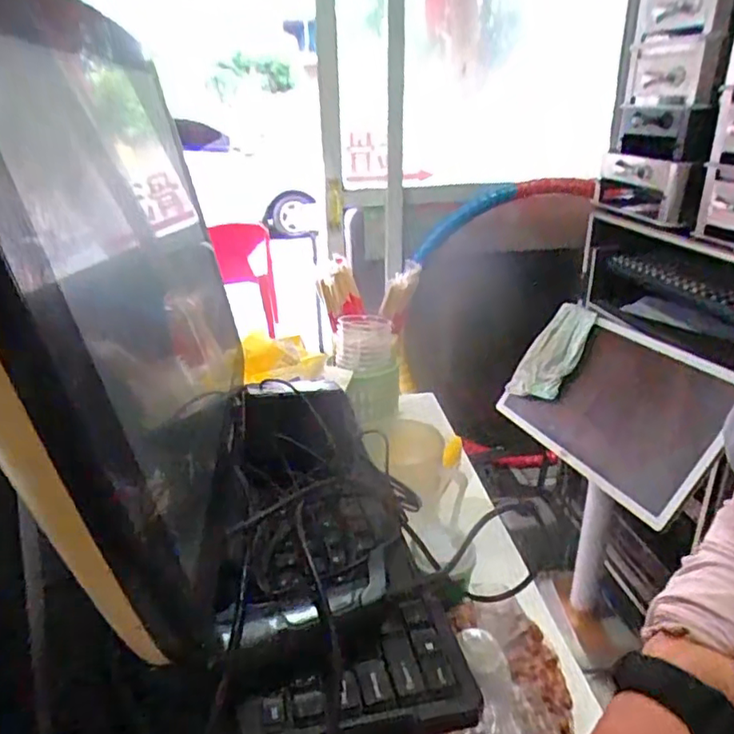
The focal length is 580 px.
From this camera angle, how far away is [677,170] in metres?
1.17

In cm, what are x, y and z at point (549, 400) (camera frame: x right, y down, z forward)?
(40.6, 7.6, 129.7)

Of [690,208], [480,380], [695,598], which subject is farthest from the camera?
[480,380]

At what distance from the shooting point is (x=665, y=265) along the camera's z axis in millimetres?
1301

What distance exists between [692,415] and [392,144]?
39.46 inches

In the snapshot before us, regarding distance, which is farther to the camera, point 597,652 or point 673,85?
point 597,652

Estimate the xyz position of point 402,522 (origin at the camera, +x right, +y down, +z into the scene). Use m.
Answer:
(0.028, 0.121, 0.452)

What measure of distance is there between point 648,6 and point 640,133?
0.808ft

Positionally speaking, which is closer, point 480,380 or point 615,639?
point 615,639

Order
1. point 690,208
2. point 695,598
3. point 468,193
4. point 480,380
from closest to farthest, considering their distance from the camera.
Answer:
point 695,598, point 690,208, point 468,193, point 480,380

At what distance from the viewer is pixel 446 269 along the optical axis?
5.273ft

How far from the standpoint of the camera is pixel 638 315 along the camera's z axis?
52.15 inches

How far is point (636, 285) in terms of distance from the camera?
133.2cm

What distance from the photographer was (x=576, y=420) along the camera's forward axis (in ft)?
4.23

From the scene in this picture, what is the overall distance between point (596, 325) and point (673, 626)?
1.04m

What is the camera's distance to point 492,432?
1.82m

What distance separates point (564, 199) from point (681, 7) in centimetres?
56.6

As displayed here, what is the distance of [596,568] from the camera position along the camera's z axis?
1.43 metres

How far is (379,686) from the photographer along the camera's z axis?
1.078ft

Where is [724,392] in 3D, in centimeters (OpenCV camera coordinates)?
(75.6, 5.5, 123.4)

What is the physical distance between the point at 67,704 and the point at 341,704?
14.3cm

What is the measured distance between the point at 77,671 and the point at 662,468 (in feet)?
3.94
